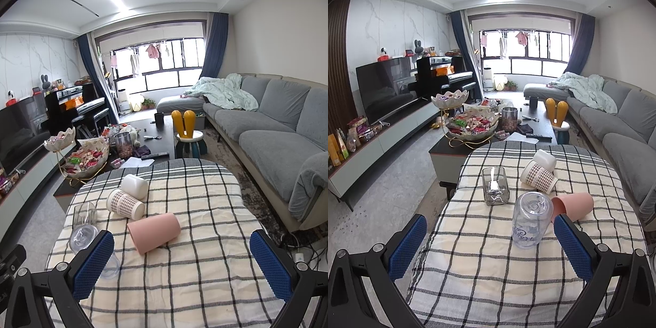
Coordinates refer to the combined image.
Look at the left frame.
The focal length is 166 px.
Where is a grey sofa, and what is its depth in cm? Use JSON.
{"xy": [299, 139], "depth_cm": 96.6}
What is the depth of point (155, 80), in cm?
401.0
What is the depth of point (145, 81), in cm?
397.8
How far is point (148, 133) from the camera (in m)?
1.268
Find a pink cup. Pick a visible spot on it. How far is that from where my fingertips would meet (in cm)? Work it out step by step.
Where the fingertips would meet: pixel (183, 229), depth ≈ 12.9 cm
Pink cup: pixel (153, 232), depth ≈ 32.5 cm
Forward = object depth - fingertip depth = 32.5 - 12.9 = 19.6 cm
Right of the fingertips ≈ -5.7 cm
Down from the fingertips ≈ 6.0 cm
Straight-line distance = sqrt(forward^2 + right^2 + down^2) = sqrt(19.6^2 + (-5.7)^2 + 6.0^2) = 21.3 cm
